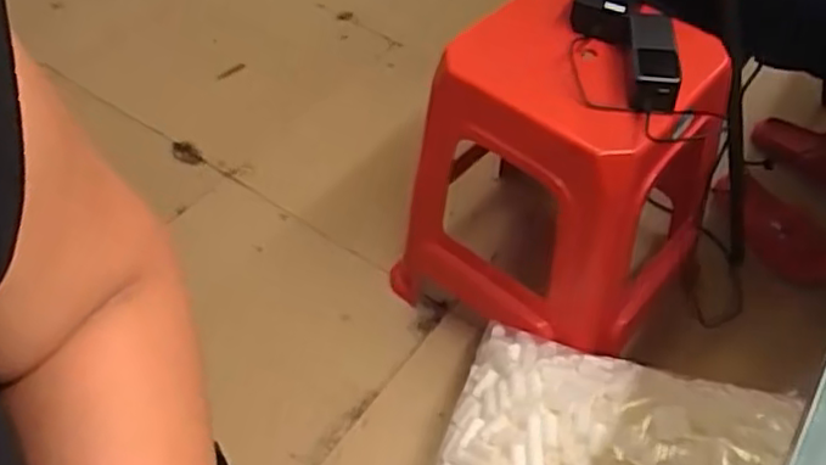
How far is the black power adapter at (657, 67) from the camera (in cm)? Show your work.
Edges: (653, 11), (653, 112)
Physical span ≈ 12.7 cm
Span in the image = 112 − 11 = 101 px
Focal length ≈ 780 px
Distance from the camera = focal length × physical span / span in the image = 780 × 12.7 / 101 = 98.1 cm
